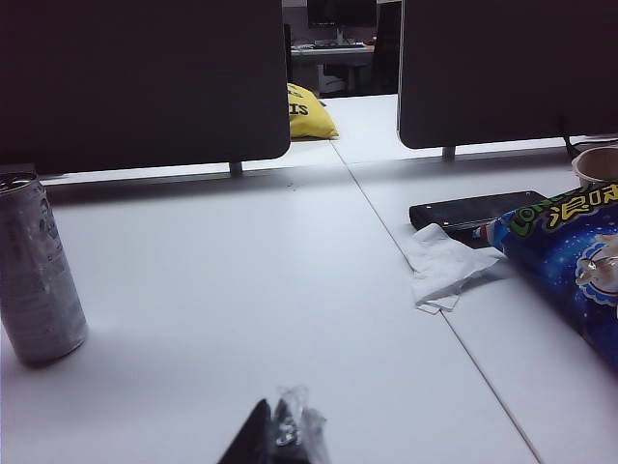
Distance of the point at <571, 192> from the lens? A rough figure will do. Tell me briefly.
Close to 429 mm.
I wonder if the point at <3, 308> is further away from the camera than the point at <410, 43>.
no
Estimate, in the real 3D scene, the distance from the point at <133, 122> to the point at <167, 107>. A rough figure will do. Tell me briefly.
My estimate is 60 mm.
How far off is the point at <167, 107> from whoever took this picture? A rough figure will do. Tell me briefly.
703 mm, roughly.
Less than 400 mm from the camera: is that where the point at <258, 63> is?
no
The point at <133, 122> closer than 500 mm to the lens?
no
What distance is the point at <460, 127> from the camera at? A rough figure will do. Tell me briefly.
It's 782 mm away.
